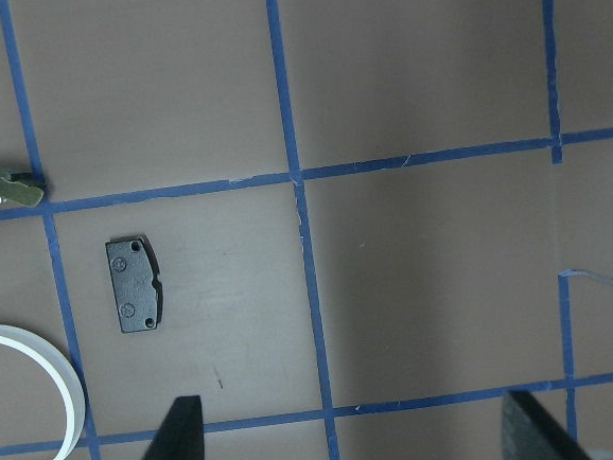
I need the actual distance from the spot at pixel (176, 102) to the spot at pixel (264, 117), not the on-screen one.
8.2 centimeters.

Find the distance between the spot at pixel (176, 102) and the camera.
45.2 centimeters.

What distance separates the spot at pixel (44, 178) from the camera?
46.3 centimeters.

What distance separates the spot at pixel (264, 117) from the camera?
45.2 centimeters.

